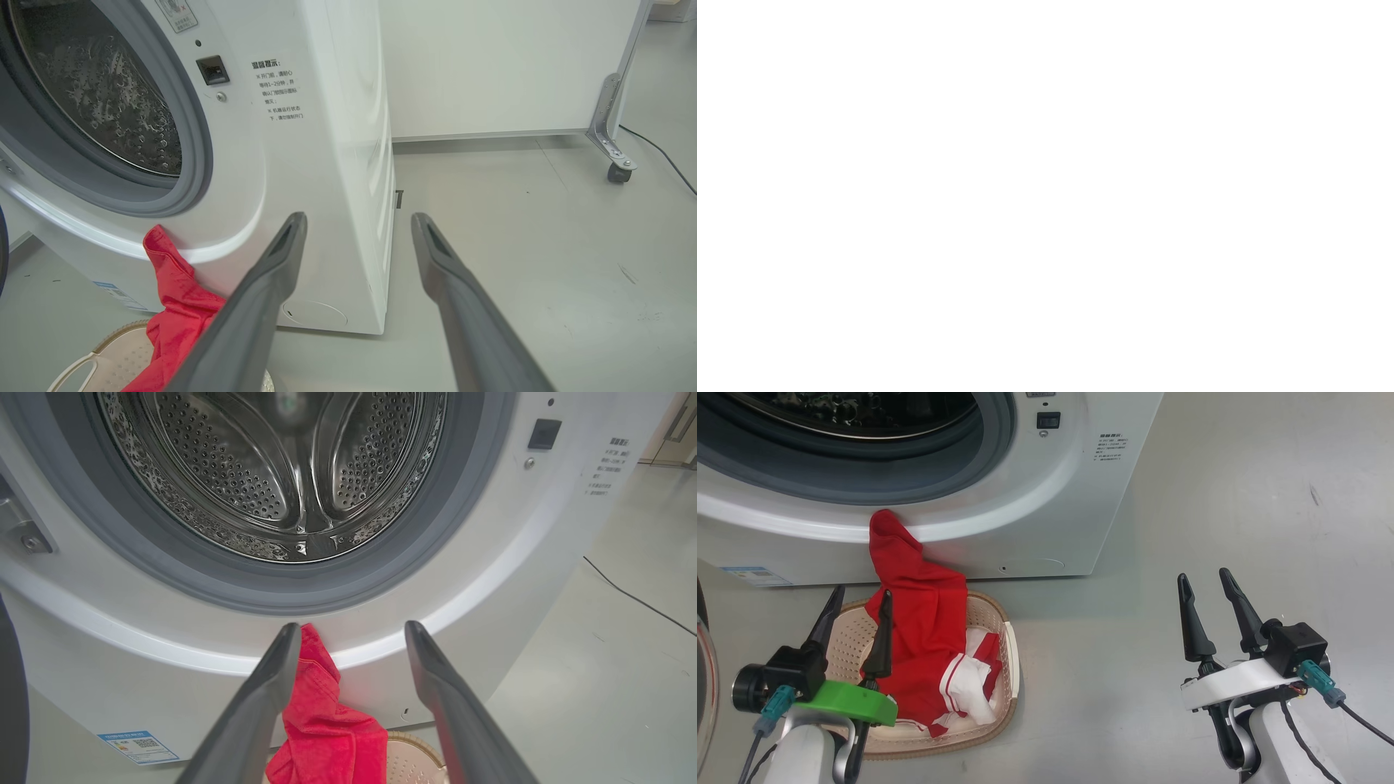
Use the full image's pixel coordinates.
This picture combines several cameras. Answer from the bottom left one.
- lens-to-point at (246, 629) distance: 250 millimetres
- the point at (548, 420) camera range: 175 millimetres
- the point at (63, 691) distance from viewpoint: 227 millimetres
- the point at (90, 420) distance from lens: 170 millimetres
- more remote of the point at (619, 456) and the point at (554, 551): the point at (554, 551)
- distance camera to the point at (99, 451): 178 millimetres
